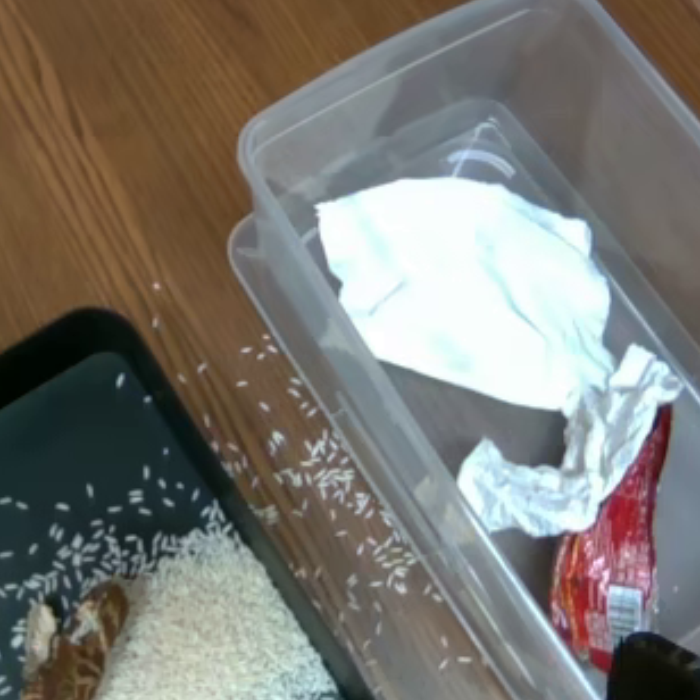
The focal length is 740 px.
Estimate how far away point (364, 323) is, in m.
0.39
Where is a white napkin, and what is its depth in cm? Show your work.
Pixel: (476, 289)
Opposite edges: (412, 181), (608, 495)
Size in pixels = √((608 − 412)² + (495 − 181)²) = 370 px
Physical size ≈ 19.4 cm
Distance = focal length × physical size ÷ size in pixels = 740 × 19.4 ÷ 370 = 38.8 cm
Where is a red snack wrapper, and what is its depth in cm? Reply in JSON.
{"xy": [603, 589], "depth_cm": 34.4}
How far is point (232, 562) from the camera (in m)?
0.37
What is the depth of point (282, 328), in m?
0.40
